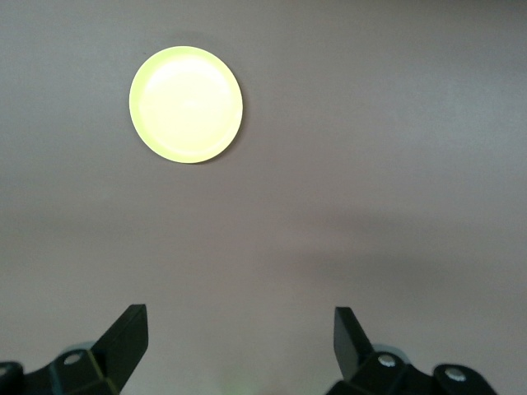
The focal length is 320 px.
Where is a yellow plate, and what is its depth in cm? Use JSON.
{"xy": [185, 95], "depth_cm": 53.0}
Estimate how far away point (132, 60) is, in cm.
52.2
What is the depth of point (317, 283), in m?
0.61
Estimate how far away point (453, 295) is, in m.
0.61
